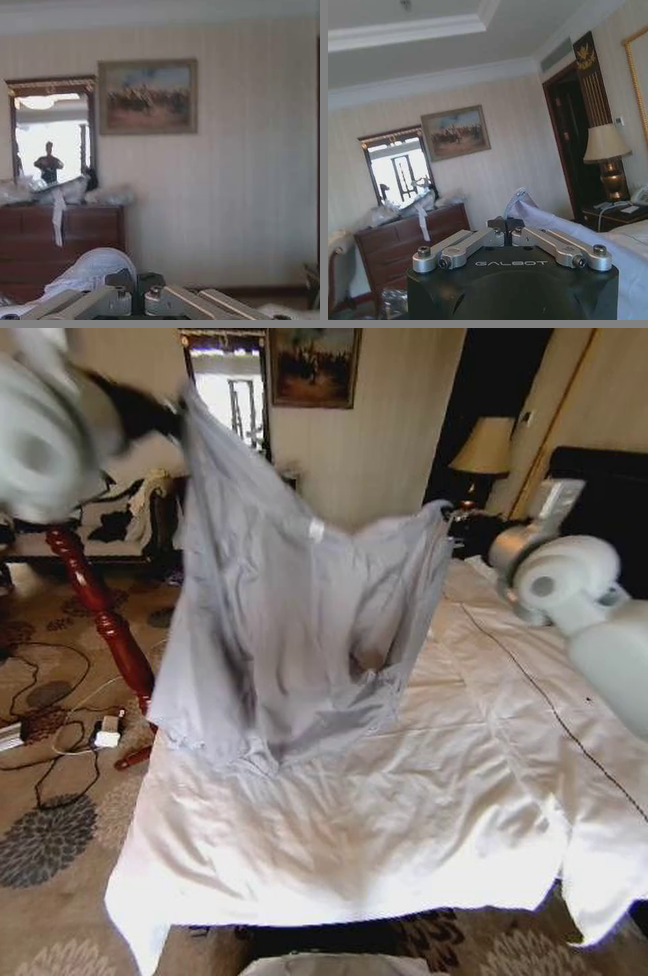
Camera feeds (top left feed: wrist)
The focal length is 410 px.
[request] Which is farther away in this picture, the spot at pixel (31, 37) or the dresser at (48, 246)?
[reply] the spot at pixel (31, 37)
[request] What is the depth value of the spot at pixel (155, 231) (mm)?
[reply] roughly 3450mm
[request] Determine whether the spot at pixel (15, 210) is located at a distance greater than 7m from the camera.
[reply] no
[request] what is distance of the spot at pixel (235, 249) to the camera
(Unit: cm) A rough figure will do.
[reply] roughly 348cm
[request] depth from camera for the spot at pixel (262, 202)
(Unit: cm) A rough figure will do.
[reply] roughly 349cm
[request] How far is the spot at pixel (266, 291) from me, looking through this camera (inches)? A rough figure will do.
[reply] roughly 137in
